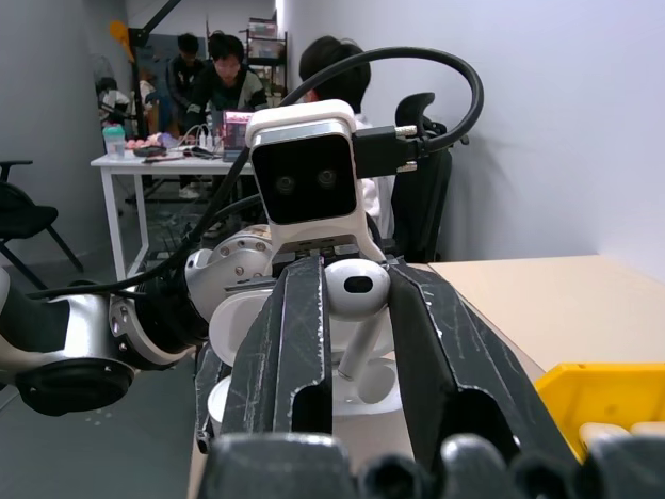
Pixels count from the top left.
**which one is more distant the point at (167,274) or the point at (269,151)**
The point at (167,274)

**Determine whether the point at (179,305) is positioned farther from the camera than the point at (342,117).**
Yes

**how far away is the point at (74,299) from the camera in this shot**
Around 10.9 inches

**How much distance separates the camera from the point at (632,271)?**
Around 31.5 inches

